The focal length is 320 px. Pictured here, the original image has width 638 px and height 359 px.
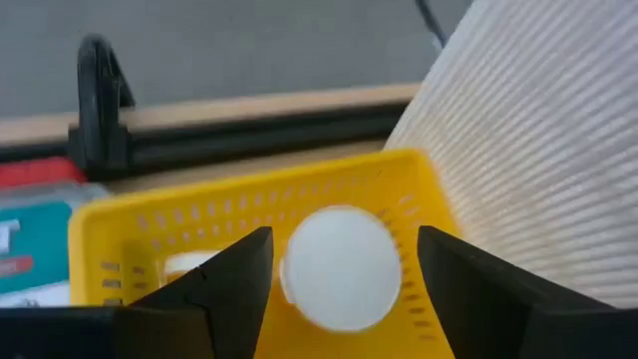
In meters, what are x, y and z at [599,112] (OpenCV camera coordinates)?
(0.077, -0.019, 0.088)

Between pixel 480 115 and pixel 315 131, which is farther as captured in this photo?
pixel 315 131

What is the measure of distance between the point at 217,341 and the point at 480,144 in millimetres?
117

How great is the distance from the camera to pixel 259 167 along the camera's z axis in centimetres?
20.1

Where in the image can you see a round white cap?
(339, 268)

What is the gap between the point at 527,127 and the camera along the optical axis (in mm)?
108

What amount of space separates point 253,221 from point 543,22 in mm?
142

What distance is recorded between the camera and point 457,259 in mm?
81

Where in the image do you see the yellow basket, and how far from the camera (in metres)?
[179,219], 0.144 metres

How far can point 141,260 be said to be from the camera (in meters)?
0.155

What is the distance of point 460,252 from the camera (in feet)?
0.270

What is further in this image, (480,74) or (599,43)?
(480,74)

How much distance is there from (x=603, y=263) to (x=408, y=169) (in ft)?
0.281

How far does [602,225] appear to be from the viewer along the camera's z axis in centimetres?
9.5

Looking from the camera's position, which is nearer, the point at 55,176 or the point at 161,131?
the point at 55,176

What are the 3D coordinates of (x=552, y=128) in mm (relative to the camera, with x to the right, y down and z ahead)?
(73, -17, 101)

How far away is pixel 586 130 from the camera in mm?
93

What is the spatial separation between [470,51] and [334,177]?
77 mm

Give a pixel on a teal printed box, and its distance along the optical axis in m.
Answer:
(29,248), 0.118 m

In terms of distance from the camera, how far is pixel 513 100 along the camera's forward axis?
111 millimetres
